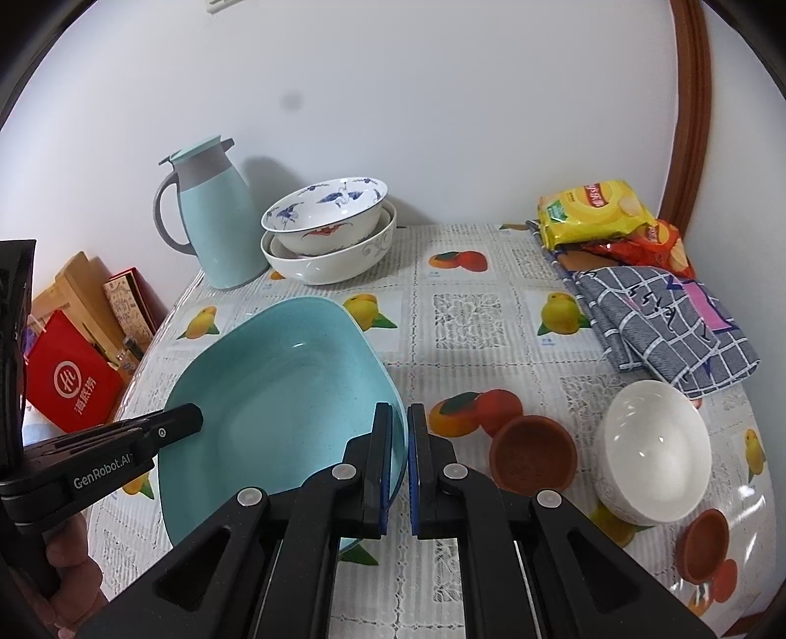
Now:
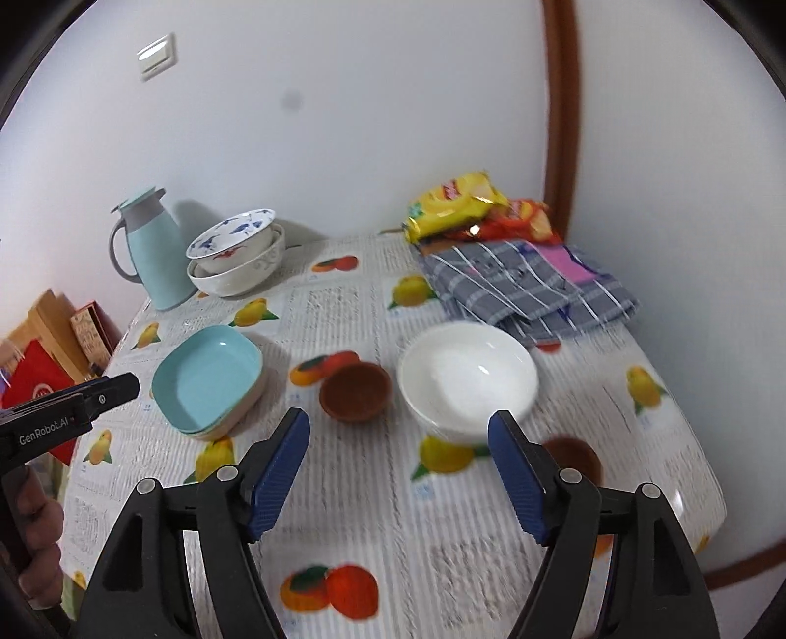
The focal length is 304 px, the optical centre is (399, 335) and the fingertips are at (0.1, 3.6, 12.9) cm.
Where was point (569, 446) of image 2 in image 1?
[713, 521]
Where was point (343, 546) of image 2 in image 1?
out of view
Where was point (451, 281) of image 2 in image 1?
[621, 316]
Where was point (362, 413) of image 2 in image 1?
[546, 488]
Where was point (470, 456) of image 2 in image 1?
[633, 531]
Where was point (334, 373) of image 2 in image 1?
[506, 429]
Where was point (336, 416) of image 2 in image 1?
[513, 490]
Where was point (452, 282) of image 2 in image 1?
[624, 318]
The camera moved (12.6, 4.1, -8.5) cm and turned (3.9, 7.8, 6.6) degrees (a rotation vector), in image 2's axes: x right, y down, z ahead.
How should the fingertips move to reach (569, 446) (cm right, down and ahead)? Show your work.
Same point in image 1: (713, 521)
Lens distortion: too large to triangulate
Estimated depth ~ 22.0 cm
Right of the camera ~ 14.7 cm
Down from the camera ~ 9.7 cm
From the fingertips = (right, down, depth) - fingertips = (14.7, 9.7, 22.0) - (0.1, 3.6, 12.9) = (14.6, 6.1, 9.1) cm
Between the fingers? no
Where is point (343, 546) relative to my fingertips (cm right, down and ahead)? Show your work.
Same point in image 1: out of view, so can't triangulate
Estimated depth ~ 20.1 cm
Right of the camera ~ -4.6 cm
Down from the camera ~ 17.3 cm
From the fingertips = (right, down, depth) - fingertips = (-4.6, 17.3, 20.1) - (0.1, 3.6, 12.9) = (-4.7, 13.7, 7.2) cm
Between the fingers? no
